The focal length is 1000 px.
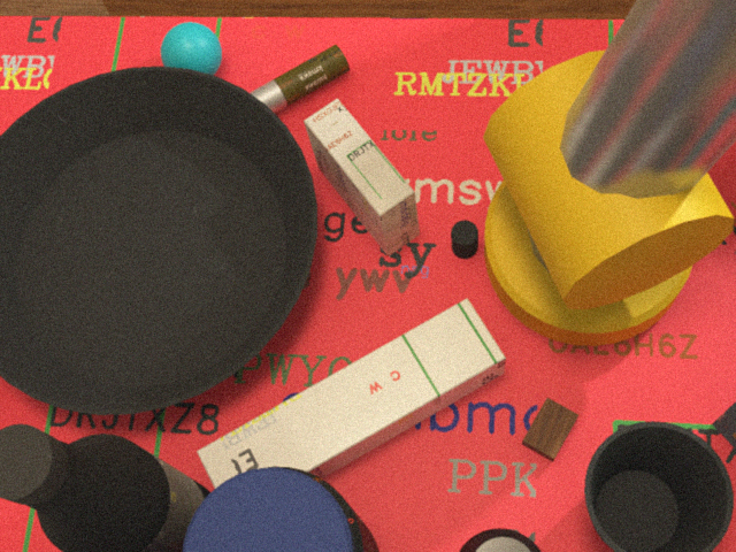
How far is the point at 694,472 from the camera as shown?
21.74 inches

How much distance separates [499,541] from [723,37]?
236mm

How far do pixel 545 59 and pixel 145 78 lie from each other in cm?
27.7

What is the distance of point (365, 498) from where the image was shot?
0.609 m

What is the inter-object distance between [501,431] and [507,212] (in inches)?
5.36

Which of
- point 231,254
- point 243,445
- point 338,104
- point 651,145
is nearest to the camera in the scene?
point 651,145

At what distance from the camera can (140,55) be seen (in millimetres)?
737

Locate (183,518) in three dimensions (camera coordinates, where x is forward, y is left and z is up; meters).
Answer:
(0.527, 0.097, -0.127)

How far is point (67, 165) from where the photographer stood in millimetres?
704

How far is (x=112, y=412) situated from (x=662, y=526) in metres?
0.330

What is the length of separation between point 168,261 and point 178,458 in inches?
5.20

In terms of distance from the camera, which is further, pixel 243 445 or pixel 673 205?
pixel 243 445

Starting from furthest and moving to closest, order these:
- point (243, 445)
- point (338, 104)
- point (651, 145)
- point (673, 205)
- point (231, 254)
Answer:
point (231, 254) → point (338, 104) → point (243, 445) → point (673, 205) → point (651, 145)

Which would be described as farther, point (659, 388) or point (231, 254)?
point (231, 254)

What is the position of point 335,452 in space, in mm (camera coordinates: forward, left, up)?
(583, 19, -103)

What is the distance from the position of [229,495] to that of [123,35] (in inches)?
15.93

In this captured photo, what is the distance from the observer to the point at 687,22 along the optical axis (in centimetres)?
40.6

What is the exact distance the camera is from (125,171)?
699 mm

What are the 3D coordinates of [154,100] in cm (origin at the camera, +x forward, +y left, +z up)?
(69.3, 14.7, 12.1)

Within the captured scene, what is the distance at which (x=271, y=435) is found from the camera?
0.590 metres

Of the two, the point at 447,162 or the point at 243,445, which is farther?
the point at 447,162

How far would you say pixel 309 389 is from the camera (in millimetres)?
598

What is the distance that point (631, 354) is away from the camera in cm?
62.4
